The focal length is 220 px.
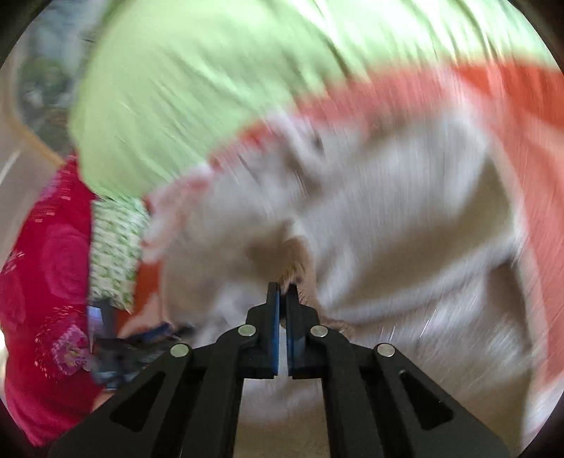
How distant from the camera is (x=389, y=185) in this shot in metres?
0.190

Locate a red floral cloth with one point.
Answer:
(46,282)

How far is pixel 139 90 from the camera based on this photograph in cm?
24.2

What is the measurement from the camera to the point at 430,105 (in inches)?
6.93

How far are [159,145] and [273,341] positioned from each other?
16.95 inches

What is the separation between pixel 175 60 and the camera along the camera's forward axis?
200mm

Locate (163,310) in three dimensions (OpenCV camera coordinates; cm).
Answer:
(-24.8, 16.9, 40.0)

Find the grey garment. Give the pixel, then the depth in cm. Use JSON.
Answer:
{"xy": [405, 218], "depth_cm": 17.9}

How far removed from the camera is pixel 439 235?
0.153m

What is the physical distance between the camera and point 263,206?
287mm

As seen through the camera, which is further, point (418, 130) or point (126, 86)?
point (126, 86)

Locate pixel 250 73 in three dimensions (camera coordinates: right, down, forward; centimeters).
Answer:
(-3.7, -20.2, 22.1)

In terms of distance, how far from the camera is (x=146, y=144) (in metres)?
0.357

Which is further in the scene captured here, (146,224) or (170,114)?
(146,224)

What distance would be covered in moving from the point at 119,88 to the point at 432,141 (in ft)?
1.547

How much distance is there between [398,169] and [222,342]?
211 millimetres

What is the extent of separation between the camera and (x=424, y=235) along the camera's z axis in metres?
0.163

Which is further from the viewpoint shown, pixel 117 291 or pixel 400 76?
pixel 117 291

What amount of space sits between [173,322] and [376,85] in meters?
0.507
